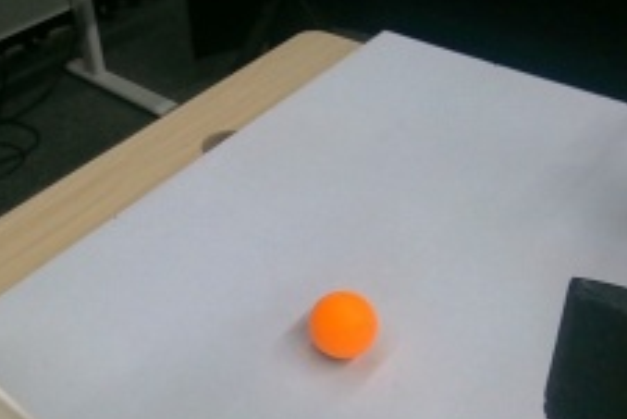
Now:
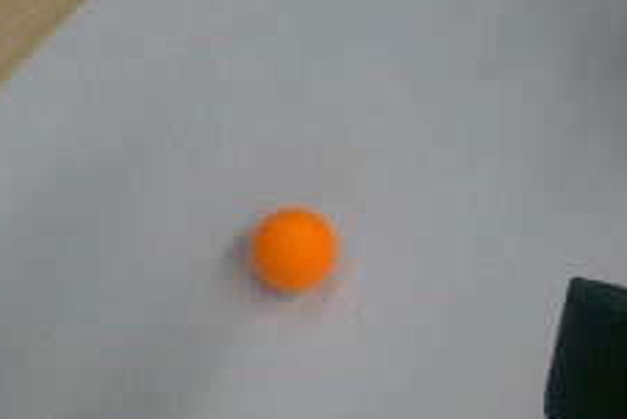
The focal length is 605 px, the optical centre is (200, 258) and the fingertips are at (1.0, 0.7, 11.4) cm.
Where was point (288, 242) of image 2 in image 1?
[336, 315]
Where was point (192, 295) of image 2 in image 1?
[259, 359]
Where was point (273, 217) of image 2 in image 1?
[324, 298]
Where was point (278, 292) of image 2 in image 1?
[332, 360]
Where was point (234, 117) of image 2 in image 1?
[304, 238]
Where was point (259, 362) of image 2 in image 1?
[310, 414]
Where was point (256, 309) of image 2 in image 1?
[312, 373]
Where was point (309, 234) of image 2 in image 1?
[354, 310]
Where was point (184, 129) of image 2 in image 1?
[264, 243]
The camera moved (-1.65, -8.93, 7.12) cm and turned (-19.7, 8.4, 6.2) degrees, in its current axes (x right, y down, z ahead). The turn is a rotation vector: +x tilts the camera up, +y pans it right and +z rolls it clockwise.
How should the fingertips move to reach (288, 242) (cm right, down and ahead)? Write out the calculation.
Same point in image 1: (336, 315)
Lens distortion: small
Without the rotation = (336, 315) rotated by (19.7, -8.4, -6.2) degrees = (241, 94)
Shift in y = 94 - 242 = -148 px
Pixels from centre = 94 - 258 = -164 px
Depth = (focal length · move down - pixels from centre · move ahead) / shift = (605 · (-8.93) - (-164) · 7.12) / (-148) = (-5402.65 - (-1167.68)) / (-148) = -4234.97 / (-148) = 28.6 cm
Right of the camera = (x - centre x) · depth / focal length = (288 - 200) · 28.6 / 605 = 4.2 cm
Down from the camera = (y - centre y) · depth / focal length = (242 - 258) · 28.6 / 605 = -0.8 cm
Offset = (right, down, depth) - fingertips = (4.2, -0.8, 28.6) - (1.0, 0.7, 11.4) = (3.2, -1.5, 17.2) cm
Would the fingertips close on that exact spot? no
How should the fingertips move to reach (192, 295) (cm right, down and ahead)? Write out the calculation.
Same point in image 1: (259, 359)
Lens distortion: small
Without the rotation = (259, 359) rotated by (19.7, -8.4, -6.2) degrees = (169, 147)
Shift in y = 147 - 295 = -148 px
Pixels from centre = 147 - 258 = -111 px
Depth = (focal length · move down - pixels from centre · move ahead) / shift = (605 · (-8.93) - (-111) · 7.12) / (-148) = (-5402.65 - (-790.32)) / (-148) = -4612.33 / (-148) = 31.2 cm
Right of the camera = (x - centre x) · depth / focal length = (192 - 200) · 31.2 / 605 = -0.4 cm
Down from the camera = (y - centre y) · depth / focal length = (295 - 258) · 31.2 / 605 = 1.9 cm
Offset = (right, down, depth) - fingertips = (-0.4, 1.9, 31.2) - (1.0, 0.7, 11.4) = (-1.4, 1.2, 19.8) cm
Would the fingertips close on that exact spot? no
